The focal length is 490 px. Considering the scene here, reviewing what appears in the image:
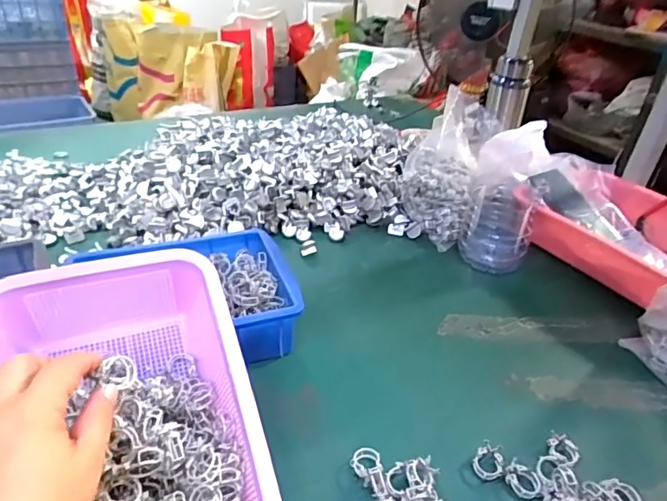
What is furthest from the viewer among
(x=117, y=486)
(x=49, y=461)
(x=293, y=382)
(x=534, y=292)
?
(x=534, y=292)

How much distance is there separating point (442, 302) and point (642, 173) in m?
0.39

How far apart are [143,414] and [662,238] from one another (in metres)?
0.81

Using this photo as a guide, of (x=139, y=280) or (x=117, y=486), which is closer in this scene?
(x=117, y=486)

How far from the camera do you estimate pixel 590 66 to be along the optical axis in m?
1.62

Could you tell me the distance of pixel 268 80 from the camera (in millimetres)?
2806

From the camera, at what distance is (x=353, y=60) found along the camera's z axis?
2409 millimetres

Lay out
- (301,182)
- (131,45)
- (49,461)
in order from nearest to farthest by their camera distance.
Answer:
(49,461) < (301,182) < (131,45)

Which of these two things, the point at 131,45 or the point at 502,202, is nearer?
the point at 502,202

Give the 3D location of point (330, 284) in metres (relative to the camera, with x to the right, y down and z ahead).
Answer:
(-0.004, 0.047, 0.679)

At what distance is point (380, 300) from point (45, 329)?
1.256 feet

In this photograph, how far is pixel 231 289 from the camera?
0.56 meters

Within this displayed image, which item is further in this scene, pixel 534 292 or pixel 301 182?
pixel 301 182

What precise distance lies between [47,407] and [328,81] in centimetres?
248.2

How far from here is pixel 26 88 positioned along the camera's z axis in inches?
90.87

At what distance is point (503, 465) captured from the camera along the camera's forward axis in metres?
0.44

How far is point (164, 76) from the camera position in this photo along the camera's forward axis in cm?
223.0

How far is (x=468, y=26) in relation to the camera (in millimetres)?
1114

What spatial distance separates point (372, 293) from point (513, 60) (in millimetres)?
509

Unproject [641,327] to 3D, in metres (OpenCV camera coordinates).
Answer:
(0.373, 0.093, 0.590)

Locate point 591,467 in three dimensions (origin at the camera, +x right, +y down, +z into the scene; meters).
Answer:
(0.240, 0.202, 0.454)

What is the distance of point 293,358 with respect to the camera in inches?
21.80

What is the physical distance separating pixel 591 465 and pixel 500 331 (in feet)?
0.59
